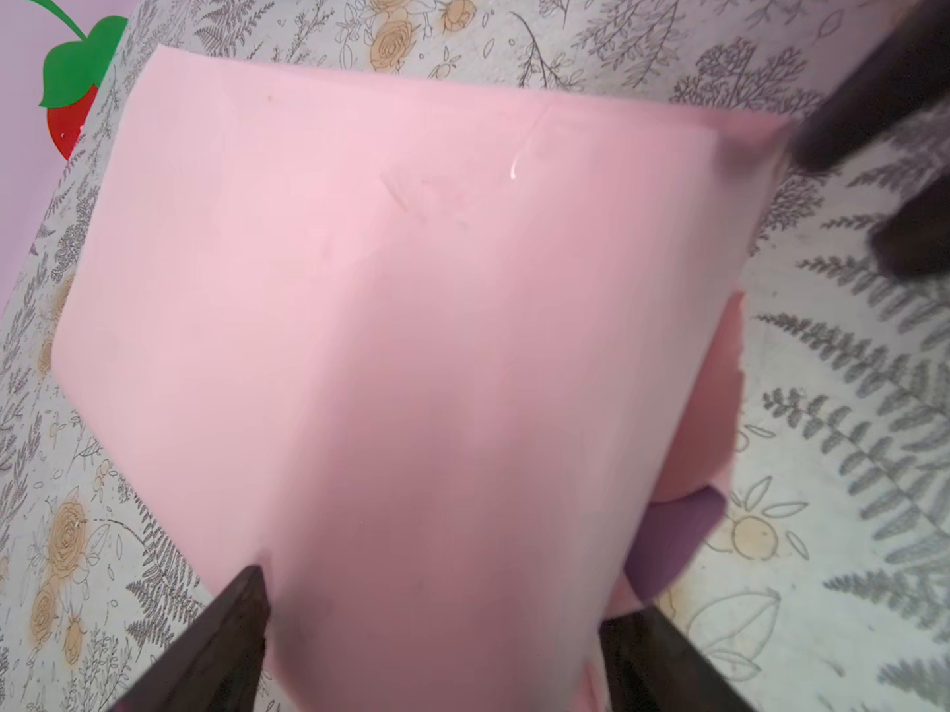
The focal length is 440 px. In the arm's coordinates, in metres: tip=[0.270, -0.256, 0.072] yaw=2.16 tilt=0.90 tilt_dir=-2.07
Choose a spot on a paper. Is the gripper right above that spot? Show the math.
Paper: at (403, 290)
Spot straight below the gripper: (431, 592)
Offset right in the picture ≈ 0.006 m (as if seen from straight overhead; perspective puts the point's pixel left of the landing spot)
Offset up in the picture ≈ 0.055 m
Picture right, in the arm's axes = (cos(yaw), sin(yaw)) = (cos(2.16), sin(2.16)) = (-0.556, 0.831)
Picture up, in the arm's axes = (-sin(yaw), cos(yaw)) = (-0.831, -0.556)
Move = offset right × picture right + offset up × picture up = 0.006 × (-0.556, 0.831) + 0.055 × (-0.831, -0.556) = (-0.049, -0.026) m
Target = tip + move = (0.270, -0.256) + (-0.049, -0.026) = (0.221, -0.282) m
Distance to move = √((-0.049)² + (-0.026)²) = 0.055 m
Lined up (within 0.02 m)? 0.055 ≥ 0.02, so no
